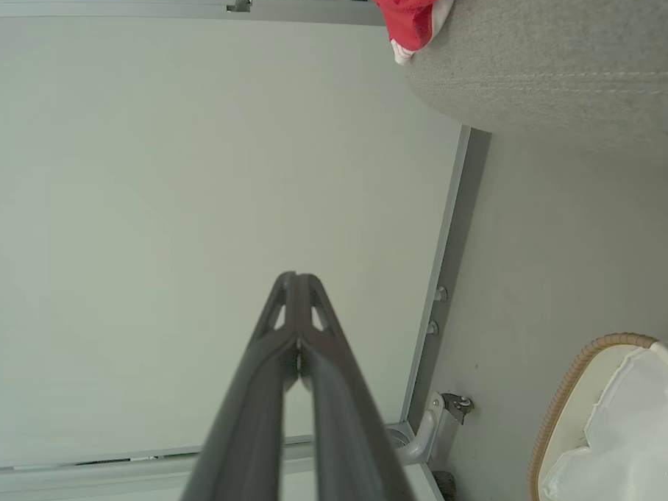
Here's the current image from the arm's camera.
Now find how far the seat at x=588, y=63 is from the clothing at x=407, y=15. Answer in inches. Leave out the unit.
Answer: 5.0
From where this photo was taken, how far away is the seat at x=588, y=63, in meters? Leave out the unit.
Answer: 0.177
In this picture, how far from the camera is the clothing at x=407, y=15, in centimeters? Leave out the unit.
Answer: 25.6
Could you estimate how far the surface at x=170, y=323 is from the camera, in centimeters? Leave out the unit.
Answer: 74.3
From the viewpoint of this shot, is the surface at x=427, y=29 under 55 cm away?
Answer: Yes
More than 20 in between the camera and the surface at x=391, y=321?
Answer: Yes
